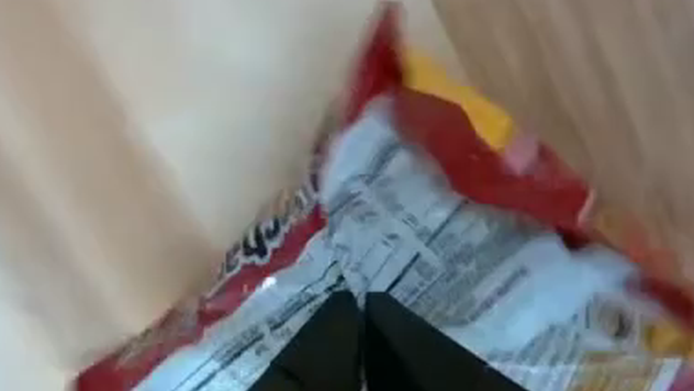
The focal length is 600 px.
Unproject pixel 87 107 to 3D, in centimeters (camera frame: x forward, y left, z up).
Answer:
(16.1, 7.2, 2.5)

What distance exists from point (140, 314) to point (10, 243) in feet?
0.165

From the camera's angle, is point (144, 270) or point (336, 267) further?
point (144, 270)

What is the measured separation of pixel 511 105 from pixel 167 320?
0.117 m

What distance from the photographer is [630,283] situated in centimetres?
13.8

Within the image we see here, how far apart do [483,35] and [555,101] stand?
0.021 m

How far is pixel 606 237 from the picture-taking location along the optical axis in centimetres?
13.7

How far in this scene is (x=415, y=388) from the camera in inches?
2.80

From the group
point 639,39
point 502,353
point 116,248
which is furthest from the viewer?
point 116,248

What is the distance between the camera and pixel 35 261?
187 millimetres

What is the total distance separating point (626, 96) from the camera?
5.04 inches

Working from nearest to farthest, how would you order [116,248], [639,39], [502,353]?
[639,39], [502,353], [116,248]

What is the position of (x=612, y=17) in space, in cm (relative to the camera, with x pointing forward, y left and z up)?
(12.4, -5.3, 3.6)

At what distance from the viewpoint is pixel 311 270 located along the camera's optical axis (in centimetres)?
15.3

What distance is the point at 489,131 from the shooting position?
5.33 inches

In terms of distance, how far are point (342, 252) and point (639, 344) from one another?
0.072m

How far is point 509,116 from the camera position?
5.31 inches

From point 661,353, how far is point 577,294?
0.023 metres

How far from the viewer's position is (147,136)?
0.160m

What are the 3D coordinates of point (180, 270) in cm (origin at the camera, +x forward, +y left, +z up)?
(17.3, 5.0, -2.2)

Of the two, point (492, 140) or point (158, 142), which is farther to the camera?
point (158, 142)

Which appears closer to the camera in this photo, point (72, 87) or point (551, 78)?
point (551, 78)

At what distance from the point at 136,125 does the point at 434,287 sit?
0.090 metres
